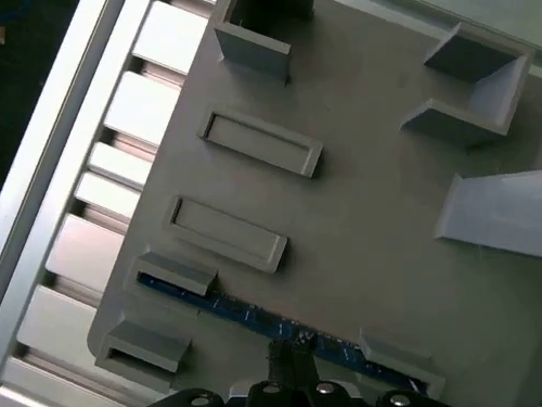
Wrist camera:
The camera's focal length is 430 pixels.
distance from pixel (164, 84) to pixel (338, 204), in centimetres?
10.8 centimetres
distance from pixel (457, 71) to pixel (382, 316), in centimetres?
12.2 centimetres
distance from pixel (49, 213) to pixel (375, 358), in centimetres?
17.3 centimetres
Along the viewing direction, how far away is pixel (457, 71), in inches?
7.9 inches
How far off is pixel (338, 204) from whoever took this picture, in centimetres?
21.0 centimetres
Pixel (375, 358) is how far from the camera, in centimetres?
18.7 centimetres
